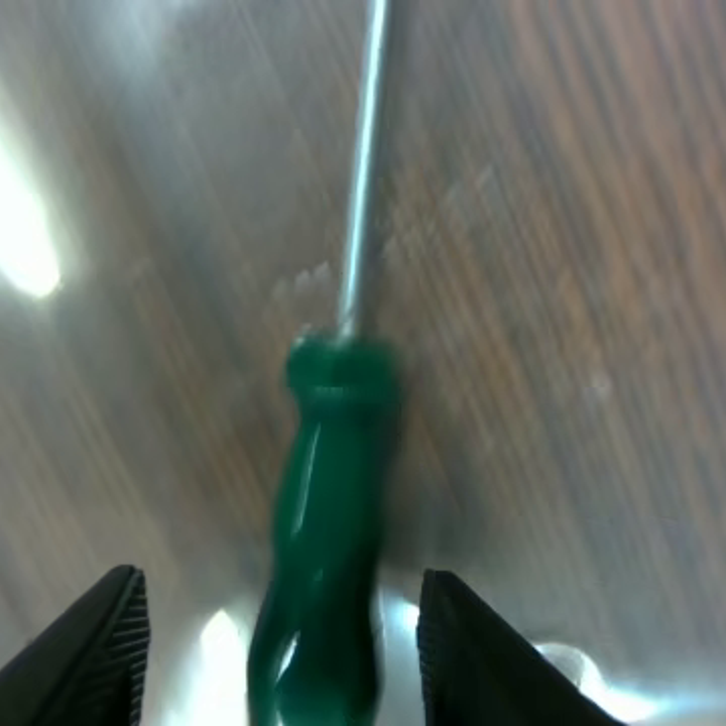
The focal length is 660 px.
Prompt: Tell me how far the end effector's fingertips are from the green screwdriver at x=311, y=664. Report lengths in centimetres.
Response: 1.1cm

